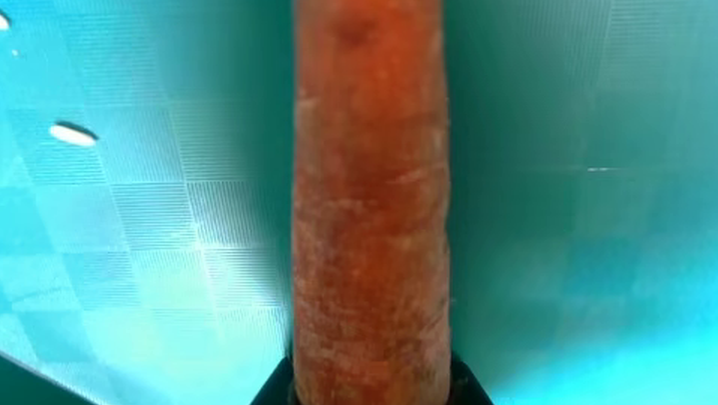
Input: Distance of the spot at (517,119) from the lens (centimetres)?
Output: Approximately 7.2 centimetres.
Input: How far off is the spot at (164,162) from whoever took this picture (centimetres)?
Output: Looks like 7.7 centimetres.
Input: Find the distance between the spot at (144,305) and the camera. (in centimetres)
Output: It's 9.0 centimetres away.
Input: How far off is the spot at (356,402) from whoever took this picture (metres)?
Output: It's roughly 0.071 metres from the lens.
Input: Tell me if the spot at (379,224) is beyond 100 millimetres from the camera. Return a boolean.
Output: False
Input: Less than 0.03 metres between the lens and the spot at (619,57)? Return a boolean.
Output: False
